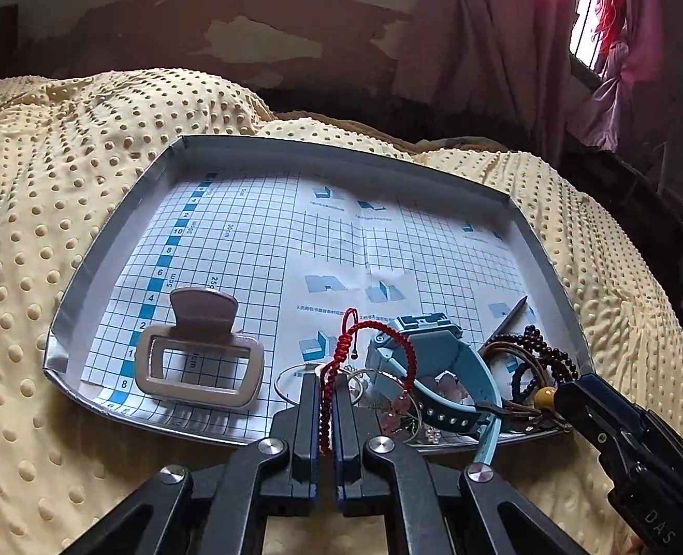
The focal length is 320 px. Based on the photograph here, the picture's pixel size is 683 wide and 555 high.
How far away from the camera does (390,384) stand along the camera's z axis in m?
0.143

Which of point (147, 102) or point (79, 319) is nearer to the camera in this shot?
point (79, 319)

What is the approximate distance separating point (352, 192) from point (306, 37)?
33.24 inches

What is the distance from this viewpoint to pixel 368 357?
15.8cm

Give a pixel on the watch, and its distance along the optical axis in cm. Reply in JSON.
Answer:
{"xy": [437, 372], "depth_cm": 15.4}

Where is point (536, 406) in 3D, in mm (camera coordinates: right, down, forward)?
(117, 73, 153)

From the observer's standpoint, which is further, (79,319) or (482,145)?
(482,145)

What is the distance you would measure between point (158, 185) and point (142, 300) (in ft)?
0.369

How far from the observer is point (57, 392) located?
111mm

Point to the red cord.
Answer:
(363,351)

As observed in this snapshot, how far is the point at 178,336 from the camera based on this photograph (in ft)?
0.441

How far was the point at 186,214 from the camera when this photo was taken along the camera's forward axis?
0.739 ft

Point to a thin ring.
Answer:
(295, 382)

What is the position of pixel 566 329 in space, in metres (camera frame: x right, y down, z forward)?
(0.188, 0.038, 0.215)

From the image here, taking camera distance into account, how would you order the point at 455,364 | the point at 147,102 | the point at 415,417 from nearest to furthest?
the point at 415,417 → the point at 455,364 → the point at 147,102

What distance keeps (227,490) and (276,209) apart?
21.6cm

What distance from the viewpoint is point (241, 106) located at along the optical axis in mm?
382

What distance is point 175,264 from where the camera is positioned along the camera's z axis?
7.57 inches

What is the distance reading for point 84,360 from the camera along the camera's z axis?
0.135 m

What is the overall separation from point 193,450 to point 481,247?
0.283 metres
